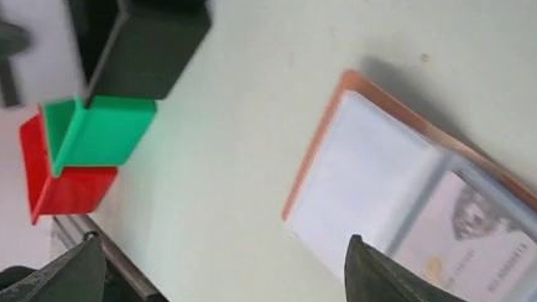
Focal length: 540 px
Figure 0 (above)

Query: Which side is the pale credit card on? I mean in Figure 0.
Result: right
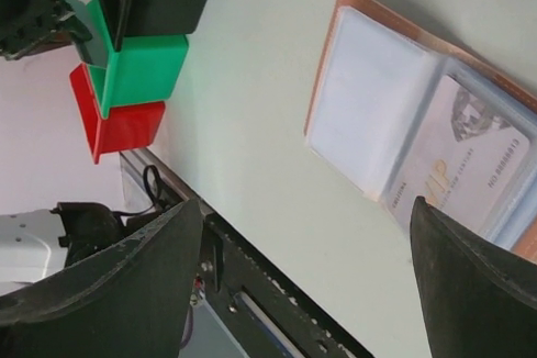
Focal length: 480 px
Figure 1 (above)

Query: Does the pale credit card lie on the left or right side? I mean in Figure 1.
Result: right
